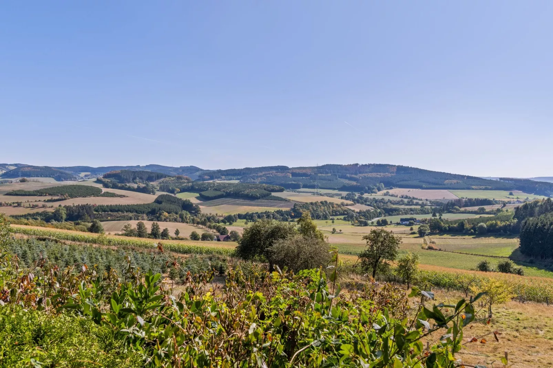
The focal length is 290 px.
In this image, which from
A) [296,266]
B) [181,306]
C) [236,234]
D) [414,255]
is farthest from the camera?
[236,234]

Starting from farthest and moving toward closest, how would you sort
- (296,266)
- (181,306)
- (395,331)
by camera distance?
(296,266) → (181,306) → (395,331)

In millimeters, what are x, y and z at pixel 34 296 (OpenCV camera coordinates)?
(-2081, 966, 2484)

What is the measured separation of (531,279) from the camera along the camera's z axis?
143 ft

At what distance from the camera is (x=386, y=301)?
3137 millimetres

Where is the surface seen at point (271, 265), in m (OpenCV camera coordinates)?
(-0.49, 7.91, 28.09)

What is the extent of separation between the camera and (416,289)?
1.49 m

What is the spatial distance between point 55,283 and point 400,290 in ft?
12.3

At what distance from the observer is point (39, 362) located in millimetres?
1187

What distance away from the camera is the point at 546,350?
14422 millimetres

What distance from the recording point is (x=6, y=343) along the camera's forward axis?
132 cm

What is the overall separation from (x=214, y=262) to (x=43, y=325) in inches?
1215

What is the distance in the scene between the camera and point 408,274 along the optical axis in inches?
1131

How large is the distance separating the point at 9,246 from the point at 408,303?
29.0 metres

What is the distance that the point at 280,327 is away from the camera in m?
2.32

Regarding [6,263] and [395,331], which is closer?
[395,331]

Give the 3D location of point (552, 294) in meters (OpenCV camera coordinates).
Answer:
(28.76, 11.49, 30.09)

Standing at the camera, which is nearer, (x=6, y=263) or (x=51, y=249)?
(x=6, y=263)

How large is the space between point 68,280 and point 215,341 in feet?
6.43

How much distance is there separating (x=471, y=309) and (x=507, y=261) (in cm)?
6356

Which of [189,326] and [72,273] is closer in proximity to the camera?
[189,326]

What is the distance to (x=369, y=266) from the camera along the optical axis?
30.5 m

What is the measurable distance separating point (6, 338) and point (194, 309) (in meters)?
0.96
